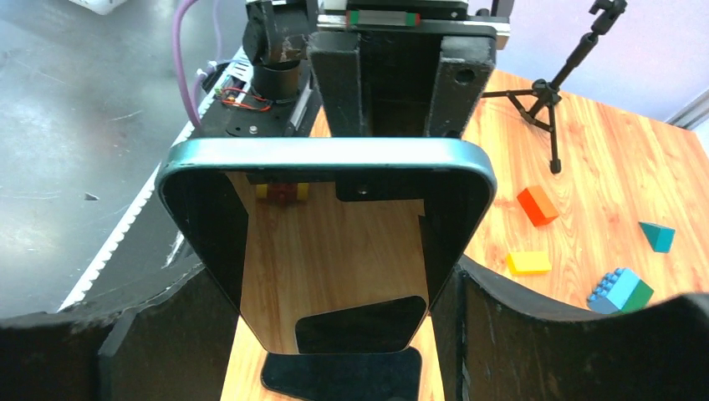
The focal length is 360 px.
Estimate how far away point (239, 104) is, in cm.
48.9
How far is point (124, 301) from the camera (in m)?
0.08
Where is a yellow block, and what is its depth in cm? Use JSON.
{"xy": [525, 262], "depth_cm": 43.4}
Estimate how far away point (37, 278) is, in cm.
32.7
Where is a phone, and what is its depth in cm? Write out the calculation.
Pixel: (328, 223)
Edges: (191, 246), (466, 246)
Size in pixels = 466 - 191 = 275 px
True size ≈ 6.7 cm
Depth = focal length × true size / size in pixels = 360 × 6.7 / 275 = 8.8 cm
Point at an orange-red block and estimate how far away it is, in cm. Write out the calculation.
Pixel: (540, 209)
Edges: (526, 188), (549, 223)
Size in pixels = √((549 - 526)² + (223 - 188)²) = 42 px
True size ≈ 5.4 cm
Depth = focal length × true size / size in pixels = 360 × 5.4 / 42 = 46.3 cm
